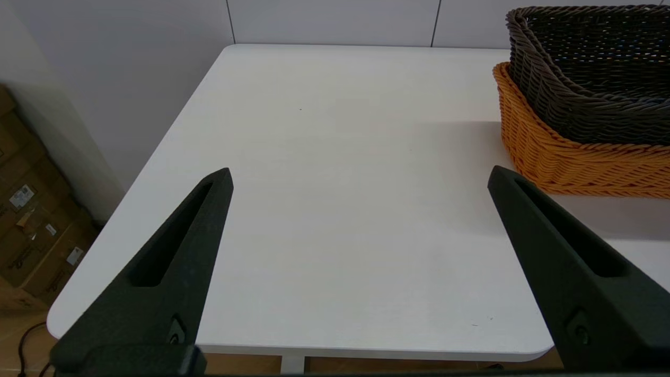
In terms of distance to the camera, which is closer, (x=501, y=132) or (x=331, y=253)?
(x=331, y=253)

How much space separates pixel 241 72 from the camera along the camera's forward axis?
0.59 m

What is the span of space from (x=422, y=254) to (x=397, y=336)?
0.288 feet

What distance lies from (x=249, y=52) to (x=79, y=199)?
2.574 feet

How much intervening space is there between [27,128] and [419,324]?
105.0cm

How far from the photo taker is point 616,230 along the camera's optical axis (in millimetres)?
359

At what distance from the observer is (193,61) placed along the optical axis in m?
0.71

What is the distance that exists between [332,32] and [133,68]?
42.0 cm

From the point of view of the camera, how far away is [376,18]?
0.65 m

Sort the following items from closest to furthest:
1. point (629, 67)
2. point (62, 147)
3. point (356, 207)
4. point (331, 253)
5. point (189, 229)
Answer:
point (189, 229), point (331, 253), point (356, 207), point (629, 67), point (62, 147)

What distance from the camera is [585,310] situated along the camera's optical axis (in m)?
0.07

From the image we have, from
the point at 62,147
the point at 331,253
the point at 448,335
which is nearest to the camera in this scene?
the point at 448,335

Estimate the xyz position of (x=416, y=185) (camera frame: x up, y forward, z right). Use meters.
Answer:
(0.003, 0.405, 0.097)

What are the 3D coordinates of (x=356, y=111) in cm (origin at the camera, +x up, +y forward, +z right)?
(11.6, 51.6, 3.3)

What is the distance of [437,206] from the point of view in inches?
15.01

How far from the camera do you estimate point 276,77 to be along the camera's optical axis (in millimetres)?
586

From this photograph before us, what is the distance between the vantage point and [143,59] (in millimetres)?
703

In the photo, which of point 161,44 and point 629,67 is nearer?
point 629,67

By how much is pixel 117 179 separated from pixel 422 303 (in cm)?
94.9

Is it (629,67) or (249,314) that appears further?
(629,67)

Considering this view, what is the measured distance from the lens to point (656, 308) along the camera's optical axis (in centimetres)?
6.6

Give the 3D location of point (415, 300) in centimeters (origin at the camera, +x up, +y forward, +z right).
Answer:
(-9.9, 29.9, 7.1)

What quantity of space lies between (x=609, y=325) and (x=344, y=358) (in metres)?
0.25
